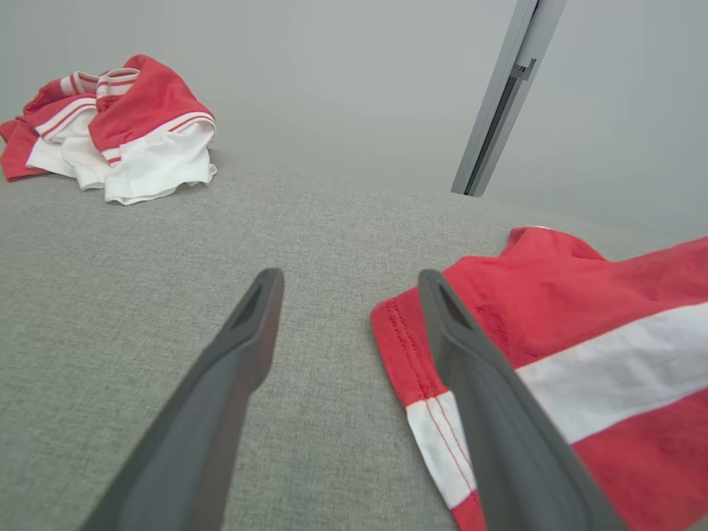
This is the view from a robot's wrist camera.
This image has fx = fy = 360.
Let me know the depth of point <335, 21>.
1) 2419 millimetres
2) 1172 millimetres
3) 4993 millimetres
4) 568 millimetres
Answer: 4) 568 millimetres
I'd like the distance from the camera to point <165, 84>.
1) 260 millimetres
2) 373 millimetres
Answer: 2) 373 millimetres
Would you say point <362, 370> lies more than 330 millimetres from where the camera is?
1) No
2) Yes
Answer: 1) No
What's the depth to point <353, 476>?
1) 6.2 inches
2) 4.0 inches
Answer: 1) 6.2 inches
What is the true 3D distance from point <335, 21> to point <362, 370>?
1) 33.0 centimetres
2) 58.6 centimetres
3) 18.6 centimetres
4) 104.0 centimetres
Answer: 2) 58.6 centimetres
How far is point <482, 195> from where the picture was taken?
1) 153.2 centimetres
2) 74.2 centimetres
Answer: 2) 74.2 centimetres
